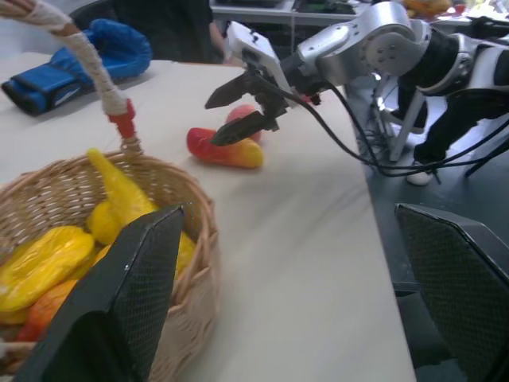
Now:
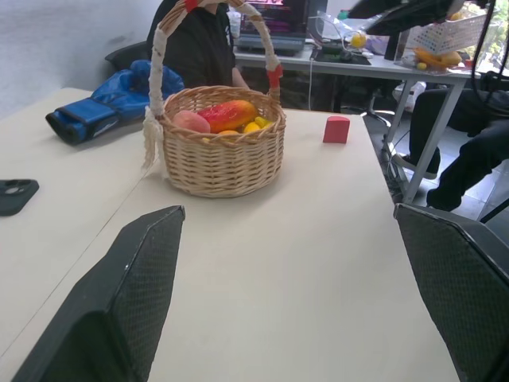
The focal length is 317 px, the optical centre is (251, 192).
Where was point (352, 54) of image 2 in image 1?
[337, 3]
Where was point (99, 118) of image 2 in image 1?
[58, 85]
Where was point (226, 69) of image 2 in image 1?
[201, 25]
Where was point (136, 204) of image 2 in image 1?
hidden
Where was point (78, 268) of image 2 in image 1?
hidden
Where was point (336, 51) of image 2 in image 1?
[321, 0]
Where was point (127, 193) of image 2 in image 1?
hidden
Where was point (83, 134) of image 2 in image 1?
[42, 103]
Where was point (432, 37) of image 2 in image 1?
out of view
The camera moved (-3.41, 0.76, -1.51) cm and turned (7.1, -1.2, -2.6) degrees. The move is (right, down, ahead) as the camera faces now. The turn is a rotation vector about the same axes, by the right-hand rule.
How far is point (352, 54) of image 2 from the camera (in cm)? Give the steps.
In image 1: (337, 3)
Lens distortion: small
Without the rotation = (337, 3) rotated by (-7.1, 1.2, 2.6) degrees = (346, 56)
Disparity in x = 346 - 352 = -6 px, too small to triangulate
Depth by eye: about 126.4 cm
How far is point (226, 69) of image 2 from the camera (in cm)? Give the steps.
In image 1: (201, 25)
Lens distortion: small
Without the rotation = (201, 25) rotated by (-7.1, 1.2, 2.6) degrees = (217, 71)
Disparity in x = 217 - 226 = -9 px, too small to triangulate
Depth by eye: about 104.3 cm
